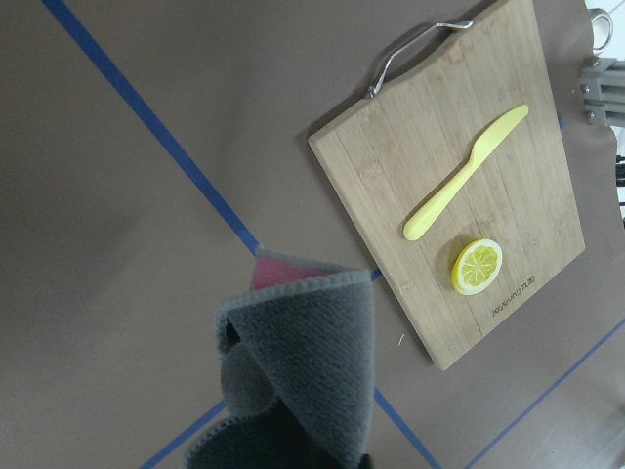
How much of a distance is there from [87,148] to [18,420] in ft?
0.725

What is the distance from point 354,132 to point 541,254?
0.990ft

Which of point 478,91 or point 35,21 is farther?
point 478,91

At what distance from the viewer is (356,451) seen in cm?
13.3

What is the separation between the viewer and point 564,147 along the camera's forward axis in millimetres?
499

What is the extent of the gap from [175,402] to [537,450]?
0.611m

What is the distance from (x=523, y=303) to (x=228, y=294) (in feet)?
1.264

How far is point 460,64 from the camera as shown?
389 mm

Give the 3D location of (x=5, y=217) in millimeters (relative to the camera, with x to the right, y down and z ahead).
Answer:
(-203, -13, 298)

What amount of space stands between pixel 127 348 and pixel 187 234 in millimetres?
106

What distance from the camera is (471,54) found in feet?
1.280

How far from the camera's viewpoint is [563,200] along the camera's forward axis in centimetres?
51.4

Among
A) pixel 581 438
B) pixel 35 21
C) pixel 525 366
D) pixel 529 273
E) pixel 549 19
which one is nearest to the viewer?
pixel 35 21

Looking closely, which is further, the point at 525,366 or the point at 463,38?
the point at 525,366

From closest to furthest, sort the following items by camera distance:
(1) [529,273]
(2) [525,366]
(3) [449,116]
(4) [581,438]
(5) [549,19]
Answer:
1. (3) [449,116]
2. (5) [549,19]
3. (1) [529,273]
4. (2) [525,366]
5. (4) [581,438]

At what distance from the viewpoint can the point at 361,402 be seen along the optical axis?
0.440 ft

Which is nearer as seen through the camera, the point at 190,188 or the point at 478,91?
the point at 190,188

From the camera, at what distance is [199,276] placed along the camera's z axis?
0.371 metres

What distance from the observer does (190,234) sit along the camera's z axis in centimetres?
35.6

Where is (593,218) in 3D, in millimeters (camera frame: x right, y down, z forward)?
(352, -24, 570)

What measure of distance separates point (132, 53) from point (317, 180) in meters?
0.168

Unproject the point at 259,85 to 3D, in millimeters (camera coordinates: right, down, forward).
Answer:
(-40, -113, 338)

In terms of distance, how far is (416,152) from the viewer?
1.318ft
